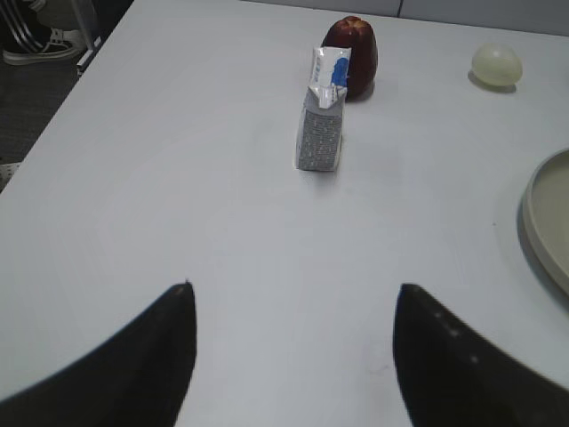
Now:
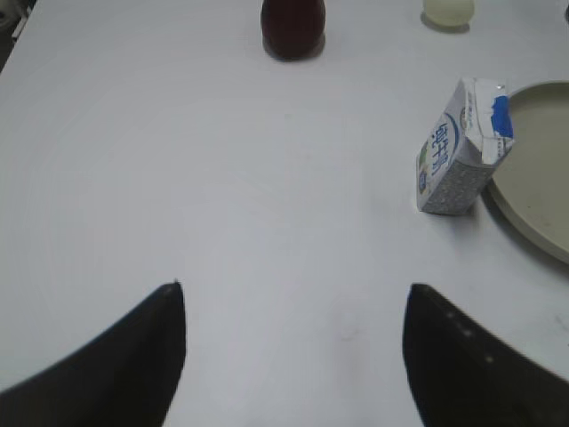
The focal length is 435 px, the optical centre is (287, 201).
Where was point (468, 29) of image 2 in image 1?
[514, 90]
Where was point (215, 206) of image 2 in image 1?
[257, 226]
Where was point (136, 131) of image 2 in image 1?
[191, 149]
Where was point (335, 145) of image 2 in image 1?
[377, 183]
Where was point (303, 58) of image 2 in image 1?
[353, 100]
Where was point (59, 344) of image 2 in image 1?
[96, 337]
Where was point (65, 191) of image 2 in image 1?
[120, 196]
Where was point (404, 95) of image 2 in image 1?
[448, 144]
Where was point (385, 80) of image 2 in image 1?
[430, 128]
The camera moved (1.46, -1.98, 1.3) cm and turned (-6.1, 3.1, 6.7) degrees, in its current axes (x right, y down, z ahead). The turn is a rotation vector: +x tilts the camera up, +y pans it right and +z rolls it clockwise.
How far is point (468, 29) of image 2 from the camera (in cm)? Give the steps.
Same point in image 1: (514, 90)
Lens distortion: small
With the camera's turn undone = (514, 90) rotated by (6.1, -3.1, -6.7) degrees = (475, 18)
Parallax in y = 18 - 29 = -11 px
Pixels from centre = 18 - 201 = -183 px
Depth = (focal length × move down - pixels from centre × move ahead) / parallax = (435 × (-1.98) - (-183) × 1.3) / (-11) = (-861.3 - (-237.9)) / (-11) = -623.4 / (-11) = 56.7 cm
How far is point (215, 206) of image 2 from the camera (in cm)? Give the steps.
Same point in image 1: (257, 226)
Lens distortion: small
With the camera's turn undone = (257, 226) rotated by (6.1, -3.1, -6.7) degrees = (234, 184)
Parallax in y = 184 - 206 = -22 px
Pixels from centre = 184 - 201 = -17 px
Depth = (focal length × move down - pixels from centre × move ahead) / parallax = (435 × (-1.98) - (-17) × 1.3) / (-22) = (-861.3 - (-22.1)) / (-22) = -839.2 / (-22) = 38.1 cm
